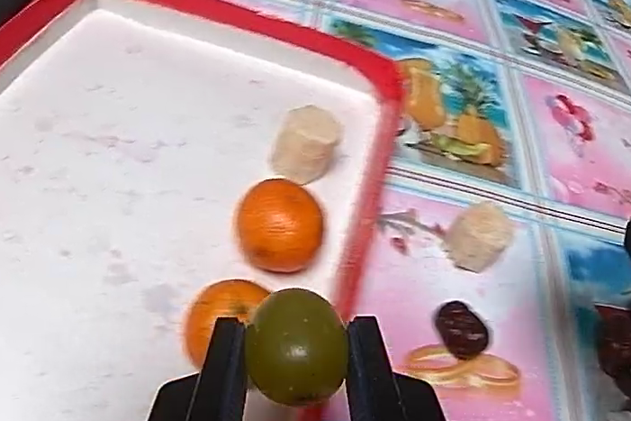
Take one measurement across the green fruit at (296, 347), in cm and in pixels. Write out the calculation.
True span ≈ 2.5 cm
Edges: (296, 288), (296, 405)
Span in pixels = 405 - 288 = 117 px
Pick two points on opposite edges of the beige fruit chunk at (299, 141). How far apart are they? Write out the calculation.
True span ≈ 2.6 cm
Edges: (278, 134), (333, 154)
Span in pixels = sqrt((333 - 278)^2 + (154 - 134)^2) = 59 px
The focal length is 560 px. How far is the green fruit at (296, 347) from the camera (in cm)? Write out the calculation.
Depth = focal length * true span / span in pixels = 560 * 2.5 / 117 = 12.0 cm
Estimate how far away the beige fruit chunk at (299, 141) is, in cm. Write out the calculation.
Depth = focal length * true span / span in pixels = 560 * 2.6 / 59 = 24.7 cm
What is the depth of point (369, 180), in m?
0.26
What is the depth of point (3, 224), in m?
0.21
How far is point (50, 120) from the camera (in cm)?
25.7
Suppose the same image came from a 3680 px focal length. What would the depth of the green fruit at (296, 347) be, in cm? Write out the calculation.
Depth = focal length * true span / span in pixels = 3680 * 2.5 / 117 = 78.6 cm
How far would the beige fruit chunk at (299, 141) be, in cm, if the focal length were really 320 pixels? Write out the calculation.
Depth = focal length * true span / span in pixels = 320 * 2.6 / 59 = 14.1 cm
